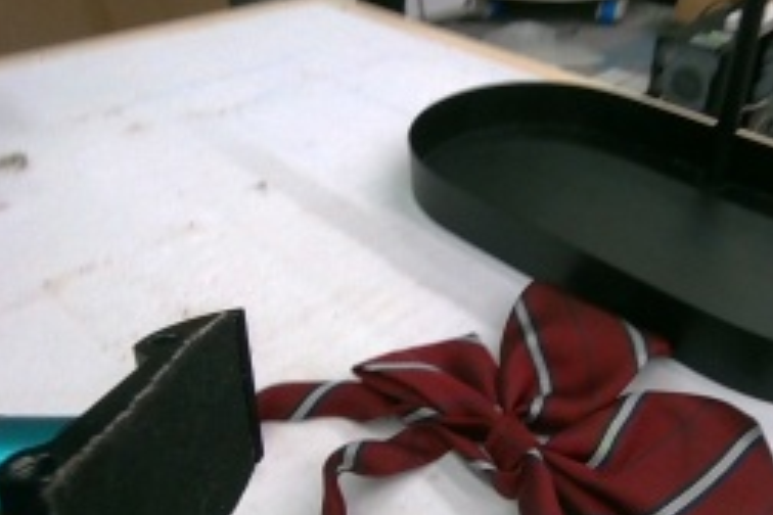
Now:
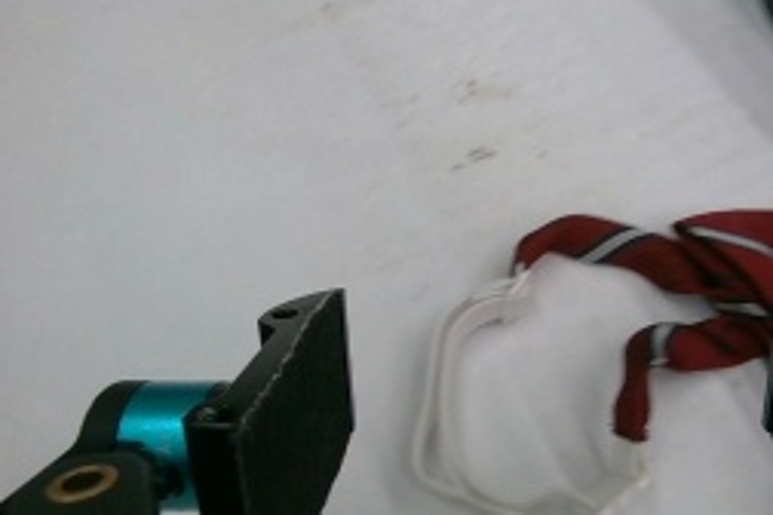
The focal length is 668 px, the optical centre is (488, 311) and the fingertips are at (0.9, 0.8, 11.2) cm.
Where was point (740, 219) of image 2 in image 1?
[411, 351]
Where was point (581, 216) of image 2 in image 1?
[281, 384]
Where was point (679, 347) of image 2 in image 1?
[370, 456]
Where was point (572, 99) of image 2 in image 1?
[273, 304]
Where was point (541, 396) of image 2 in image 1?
out of view
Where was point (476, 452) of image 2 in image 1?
out of view
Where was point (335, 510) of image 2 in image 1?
out of view
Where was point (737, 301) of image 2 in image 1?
[414, 410]
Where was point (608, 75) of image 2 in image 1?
[303, 280]
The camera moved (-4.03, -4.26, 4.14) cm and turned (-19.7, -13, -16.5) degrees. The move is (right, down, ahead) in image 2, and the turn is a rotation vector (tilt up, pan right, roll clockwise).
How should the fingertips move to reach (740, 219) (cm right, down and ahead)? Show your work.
In image 1: (411, 351)
Lens distortion: small
Without the rotation = (411, 351) rotated by (19.7, 13, 16.5) degrees = (588, 116)
Parallax in x = 588 − 740 = -152 px
Pixels from centre = 588 − 488 = 100 px
Depth = (focal length × move right − pixels from centre × move ahead) ÷ parallax = (668 × (-4.03) − 100 × 4.14) ÷ (-152) = (-2692.04 − 414) ÷ (-152) = -3106.04 ÷ (-152) = 20.4 cm
Right of the camera = (x − centre x) × depth ÷ focal length = (740 − 488) × 20.4 ÷ 668 = 7.7 cm
Down from the camera = (y − centre y) × depth ÷ focal length = (219 − 311) × 20.4 ÷ 668 = -2.8 cm
Offset = (right, down, depth) − fingertips = (7.7, -2.8, 20.4) − (0.9, 0.8, 11.2) = (6.8, -3.6, 9.2) cm
Is that point where the fingertips would close? no
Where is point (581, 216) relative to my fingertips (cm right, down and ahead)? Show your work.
In image 1: (281, 384)
Lens distortion: small
Without the rotation = (281, 384) rotated by (19.7, 13, 16.5) degrees = (455, 115)
Parallax in x = 455 − 581 = -126 px
Pixels from centre = 455 − 488 = -33 px
Depth = (focal length × move right − pixels from centre × move ahead) ÷ parallax = (668 × (-4.03) − (-33) × 4.14) ÷ (-126) = (-2692.04 − (-136.62)) ÷ (-126) = -2555.42 ÷ (-126) = 20.3 cm
Right of the camera = (x − centre x) × depth ÷ focal length = (581 − 488) × 20.3 ÷ 668 = 2.8 cm
Down from the camera = (y − centre y) × depth ÷ focal length = (216 − 311) × 20.3 ÷ 668 = -2.9 cm
Offset = (right, down, depth) − fingertips = (2.8, -2.9, 20.3) − (0.9, 0.8, 11.2) = (1.9, -3.7, 9.1) cm
Is that point where the fingertips would close? no
